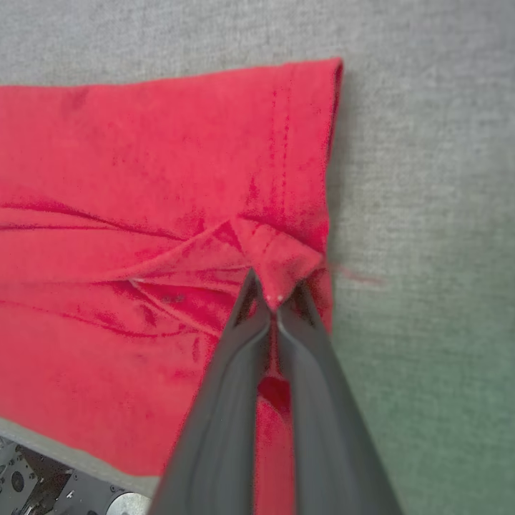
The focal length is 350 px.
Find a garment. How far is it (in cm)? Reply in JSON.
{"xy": [64, 179], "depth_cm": 12.9}
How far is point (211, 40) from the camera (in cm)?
11.0
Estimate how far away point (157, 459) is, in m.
0.13
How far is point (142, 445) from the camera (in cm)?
12.8
